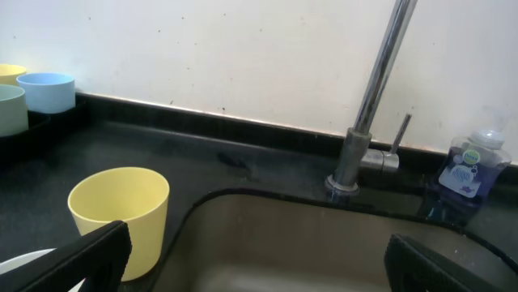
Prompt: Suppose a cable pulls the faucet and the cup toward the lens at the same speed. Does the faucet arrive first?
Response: no

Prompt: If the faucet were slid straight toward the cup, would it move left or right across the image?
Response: left

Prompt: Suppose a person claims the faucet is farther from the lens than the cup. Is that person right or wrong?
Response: right

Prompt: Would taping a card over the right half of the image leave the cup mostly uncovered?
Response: yes

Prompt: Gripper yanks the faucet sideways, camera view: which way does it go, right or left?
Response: left

